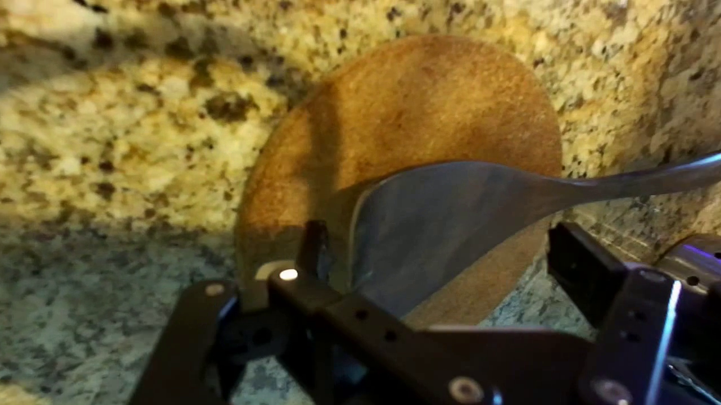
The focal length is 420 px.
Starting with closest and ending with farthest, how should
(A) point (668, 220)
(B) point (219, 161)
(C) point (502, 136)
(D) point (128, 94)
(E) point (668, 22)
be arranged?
1. (D) point (128, 94)
2. (B) point (219, 161)
3. (C) point (502, 136)
4. (E) point (668, 22)
5. (A) point (668, 220)

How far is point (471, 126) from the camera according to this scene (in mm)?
189

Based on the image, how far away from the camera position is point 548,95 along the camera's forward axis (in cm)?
20.2

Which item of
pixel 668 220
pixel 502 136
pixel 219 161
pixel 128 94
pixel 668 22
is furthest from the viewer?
pixel 668 220

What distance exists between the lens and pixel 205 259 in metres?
0.17

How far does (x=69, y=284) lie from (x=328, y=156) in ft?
0.35

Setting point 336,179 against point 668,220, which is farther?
point 668,220

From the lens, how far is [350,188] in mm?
175

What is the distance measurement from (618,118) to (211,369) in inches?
10.27

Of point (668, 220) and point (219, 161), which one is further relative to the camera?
point (668, 220)

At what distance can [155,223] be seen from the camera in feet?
0.52

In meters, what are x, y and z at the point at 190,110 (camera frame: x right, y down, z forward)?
(-0.060, -0.033, 0.147)

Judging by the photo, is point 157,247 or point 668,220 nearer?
point 157,247

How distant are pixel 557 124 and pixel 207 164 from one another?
170 millimetres

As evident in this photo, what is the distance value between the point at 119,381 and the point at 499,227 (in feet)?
0.61

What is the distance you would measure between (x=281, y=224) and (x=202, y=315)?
0.07m

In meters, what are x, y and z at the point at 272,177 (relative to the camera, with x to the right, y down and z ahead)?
(-0.034, -0.010, 0.159)

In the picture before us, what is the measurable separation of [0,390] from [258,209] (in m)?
0.12

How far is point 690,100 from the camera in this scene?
27.1cm

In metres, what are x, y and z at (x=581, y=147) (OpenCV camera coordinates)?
(0.130, -0.032, 0.244)

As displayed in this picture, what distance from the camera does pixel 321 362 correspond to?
9.8 centimetres

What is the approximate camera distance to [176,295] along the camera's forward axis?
0.17 m

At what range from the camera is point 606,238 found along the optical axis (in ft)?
0.97
